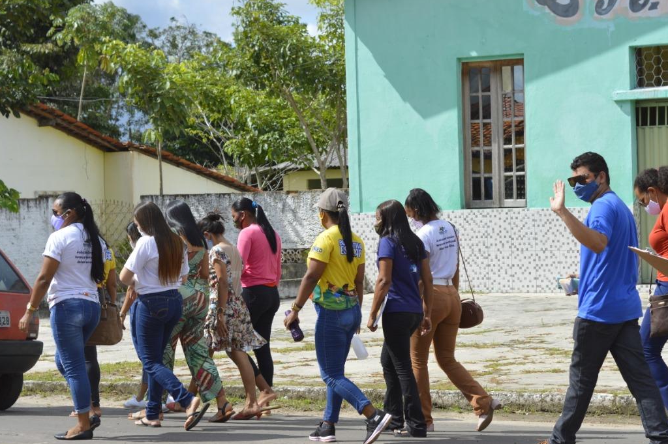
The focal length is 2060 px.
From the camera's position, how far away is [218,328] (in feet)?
51.0

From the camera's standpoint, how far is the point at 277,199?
130 ft

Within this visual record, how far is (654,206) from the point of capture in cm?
1287

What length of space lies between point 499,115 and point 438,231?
18310 mm

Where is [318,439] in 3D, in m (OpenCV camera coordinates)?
(-0.10, 1.43, 13.50)

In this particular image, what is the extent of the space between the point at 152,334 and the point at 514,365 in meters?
5.59

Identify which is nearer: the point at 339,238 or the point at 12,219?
the point at 339,238

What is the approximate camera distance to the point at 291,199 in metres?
39.3

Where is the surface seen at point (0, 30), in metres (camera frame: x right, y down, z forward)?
(-6.11, -3.52, 37.99)

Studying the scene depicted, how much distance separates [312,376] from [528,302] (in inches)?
448

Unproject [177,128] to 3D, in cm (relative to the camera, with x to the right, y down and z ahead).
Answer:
(-351, -210, 4618)

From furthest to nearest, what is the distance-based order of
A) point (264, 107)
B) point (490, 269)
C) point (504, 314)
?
point (264, 107) → point (490, 269) → point (504, 314)

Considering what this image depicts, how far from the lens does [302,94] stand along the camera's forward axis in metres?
50.8

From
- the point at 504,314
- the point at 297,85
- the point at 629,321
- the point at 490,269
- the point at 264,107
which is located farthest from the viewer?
the point at 264,107

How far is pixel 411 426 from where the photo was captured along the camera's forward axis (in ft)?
44.8

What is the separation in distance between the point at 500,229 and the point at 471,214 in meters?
0.56

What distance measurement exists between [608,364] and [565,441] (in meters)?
7.64

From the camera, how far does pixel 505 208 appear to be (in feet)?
106

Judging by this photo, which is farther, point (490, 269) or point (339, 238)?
point (490, 269)

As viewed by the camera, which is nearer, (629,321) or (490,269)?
(629,321)

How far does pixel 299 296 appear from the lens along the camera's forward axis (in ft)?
43.4

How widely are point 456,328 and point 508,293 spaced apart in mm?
17951

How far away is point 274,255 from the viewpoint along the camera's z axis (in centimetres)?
1659
